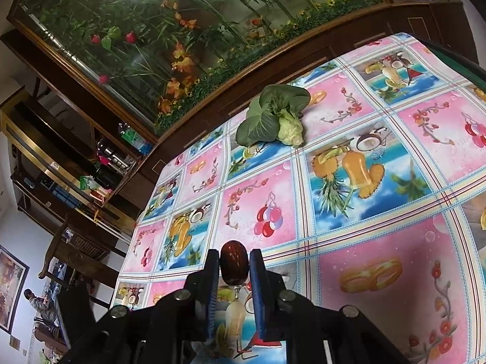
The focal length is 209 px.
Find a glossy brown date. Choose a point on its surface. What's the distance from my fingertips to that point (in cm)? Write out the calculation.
Where the fingertips would meet: at (234, 261), depth ≈ 12.9 cm
Glossy brown date: at (233, 262), depth ≈ 11.7 cm
Ahead = object depth - fingertip depth = 11.7 - 12.9 = -1.2 cm
Right of the fingertips ≈ -0.1 cm
Down from the fingertips ≈ -0.3 cm
Straight-line distance = √(ahead² + right² + down²) = √((-1.2)² + (-0.1)² + (-0.3)²) = 1.2 cm
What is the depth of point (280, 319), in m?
0.069
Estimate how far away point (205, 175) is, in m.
0.428
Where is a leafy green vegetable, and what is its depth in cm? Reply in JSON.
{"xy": [274, 117], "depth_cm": 27.0}
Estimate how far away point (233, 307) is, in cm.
20.1
